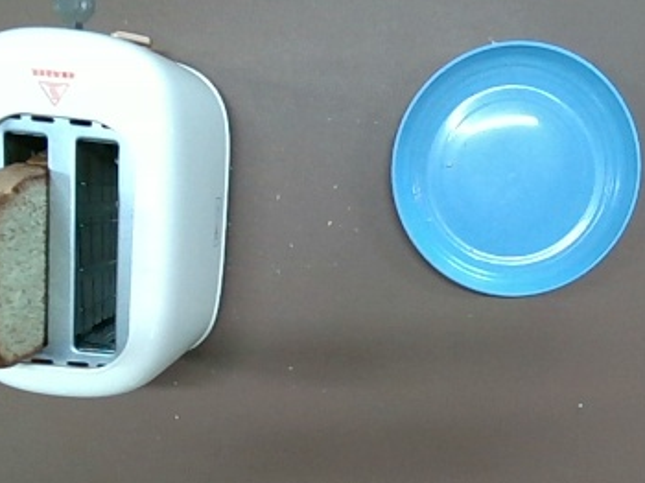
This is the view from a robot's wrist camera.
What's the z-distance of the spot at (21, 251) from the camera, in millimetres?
423mm

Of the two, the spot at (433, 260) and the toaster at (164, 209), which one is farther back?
the spot at (433, 260)

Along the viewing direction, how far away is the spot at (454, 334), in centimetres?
60.3cm

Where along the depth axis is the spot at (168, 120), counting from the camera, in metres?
0.450m

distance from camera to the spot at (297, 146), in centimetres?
59.8cm

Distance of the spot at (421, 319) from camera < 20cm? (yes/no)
no

